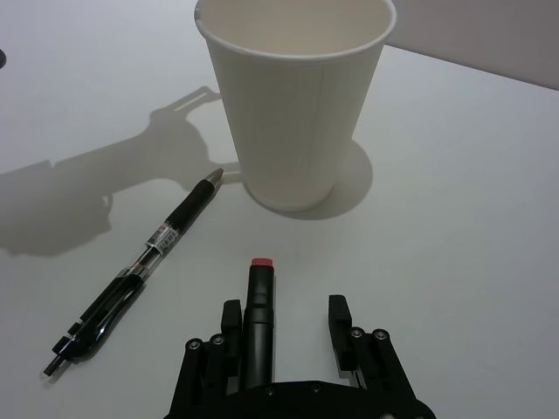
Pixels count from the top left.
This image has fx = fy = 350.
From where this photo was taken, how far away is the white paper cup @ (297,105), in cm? 14.1cm
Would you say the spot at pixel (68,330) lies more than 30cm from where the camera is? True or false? False
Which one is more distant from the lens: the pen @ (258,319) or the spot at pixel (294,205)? The spot at pixel (294,205)
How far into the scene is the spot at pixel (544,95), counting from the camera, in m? 0.298m
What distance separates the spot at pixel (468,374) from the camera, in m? 0.172m
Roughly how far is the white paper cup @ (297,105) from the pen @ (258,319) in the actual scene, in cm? 10.6cm
